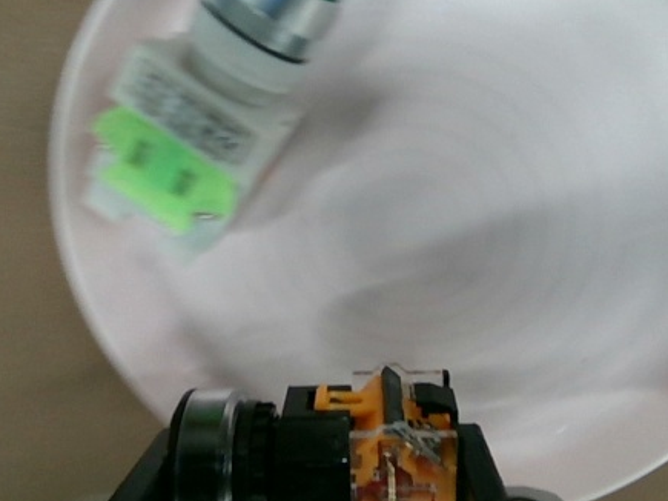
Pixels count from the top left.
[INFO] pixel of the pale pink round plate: column 662, row 245
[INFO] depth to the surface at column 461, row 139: 14.9 cm.
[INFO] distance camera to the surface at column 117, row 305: 17.5 cm.
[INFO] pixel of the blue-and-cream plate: Not visible.
